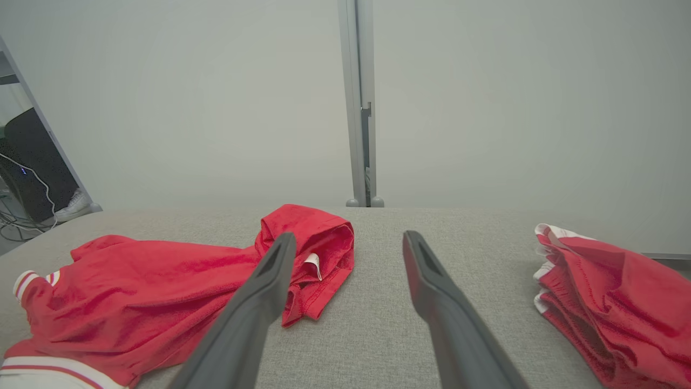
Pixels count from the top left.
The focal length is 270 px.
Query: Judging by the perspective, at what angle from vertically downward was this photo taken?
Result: 66 deg
